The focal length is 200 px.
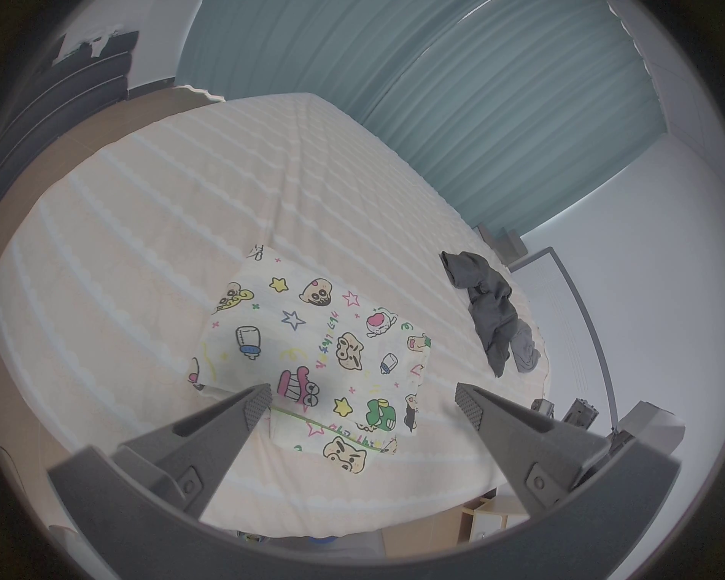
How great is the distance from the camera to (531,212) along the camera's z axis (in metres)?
1.390

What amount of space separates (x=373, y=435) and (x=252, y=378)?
15.5cm

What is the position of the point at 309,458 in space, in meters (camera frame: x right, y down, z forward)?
(-0.062, 0.197, 0.182)

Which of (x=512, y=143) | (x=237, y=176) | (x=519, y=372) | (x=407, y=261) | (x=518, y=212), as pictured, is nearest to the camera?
(x=237, y=176)

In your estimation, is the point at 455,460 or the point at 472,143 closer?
the point at 455,460

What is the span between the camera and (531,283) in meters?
1.306

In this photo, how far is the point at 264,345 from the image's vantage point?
17.8 cm

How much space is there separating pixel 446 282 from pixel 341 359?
484 mm

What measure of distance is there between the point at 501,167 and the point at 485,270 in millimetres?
1133

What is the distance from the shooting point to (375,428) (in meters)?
0.208

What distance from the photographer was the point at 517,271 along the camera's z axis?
147.8 centimetres

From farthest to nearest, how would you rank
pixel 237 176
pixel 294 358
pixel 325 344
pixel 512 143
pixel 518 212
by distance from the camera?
pixel 518 212 → pixel 512 143 → pixel 237 176 → pixel 325 344 → pixel 294 358

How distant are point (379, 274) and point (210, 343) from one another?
325 mm

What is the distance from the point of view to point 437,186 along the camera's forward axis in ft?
4.546

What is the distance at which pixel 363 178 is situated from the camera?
585mm

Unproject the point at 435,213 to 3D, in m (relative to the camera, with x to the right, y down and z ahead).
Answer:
(0.352, -0.372, 0.884)

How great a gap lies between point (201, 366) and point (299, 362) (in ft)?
0.319

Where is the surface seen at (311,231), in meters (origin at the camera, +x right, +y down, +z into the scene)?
(-0.094, -0.106, 0.346)

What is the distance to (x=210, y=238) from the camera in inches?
8.90

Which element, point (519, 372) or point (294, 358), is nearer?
point (294, 358)

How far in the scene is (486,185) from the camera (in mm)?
1289

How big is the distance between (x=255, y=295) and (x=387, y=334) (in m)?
0.191

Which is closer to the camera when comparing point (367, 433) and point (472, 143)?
point (367, 433)
